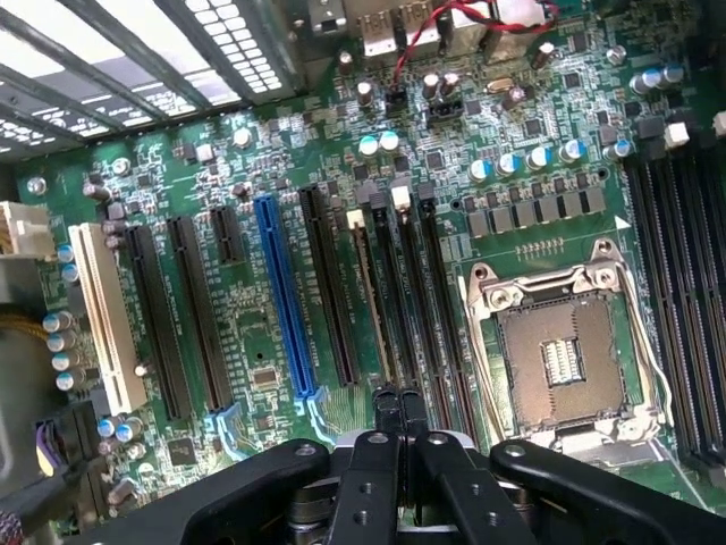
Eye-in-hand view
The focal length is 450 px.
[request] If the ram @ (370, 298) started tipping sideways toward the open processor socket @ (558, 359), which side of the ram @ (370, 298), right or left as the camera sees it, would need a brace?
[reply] Right
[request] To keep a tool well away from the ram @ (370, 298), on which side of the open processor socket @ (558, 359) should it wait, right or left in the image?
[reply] Right
